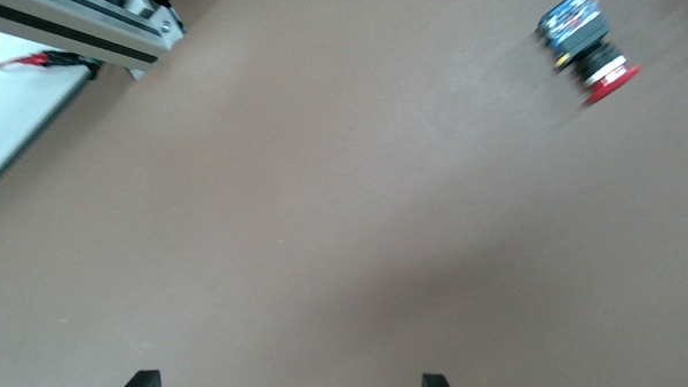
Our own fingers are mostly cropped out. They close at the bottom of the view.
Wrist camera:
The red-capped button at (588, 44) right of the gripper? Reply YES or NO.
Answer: YES.
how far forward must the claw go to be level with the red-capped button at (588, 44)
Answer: Around 18.8 cm.
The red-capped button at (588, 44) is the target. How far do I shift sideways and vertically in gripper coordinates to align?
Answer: Right by 21.3 cm, up by 17.5 cm.
